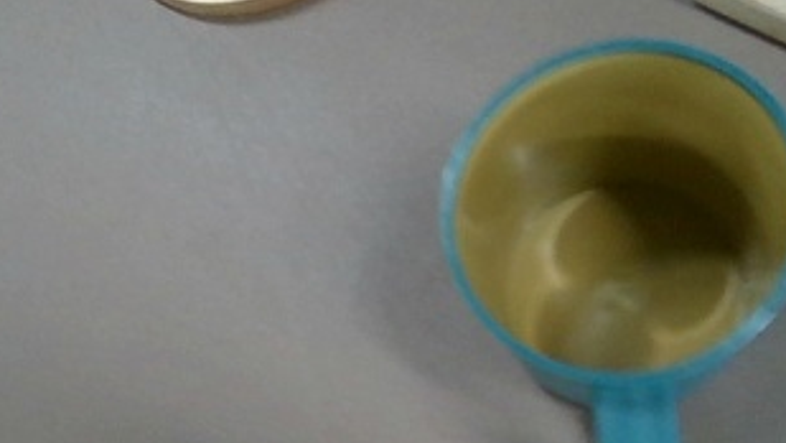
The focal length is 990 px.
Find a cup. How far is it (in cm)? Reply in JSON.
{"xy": [632, 192], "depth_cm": 31.3}
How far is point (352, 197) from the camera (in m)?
0.355
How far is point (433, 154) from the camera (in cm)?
34.8
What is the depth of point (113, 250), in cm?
38.4
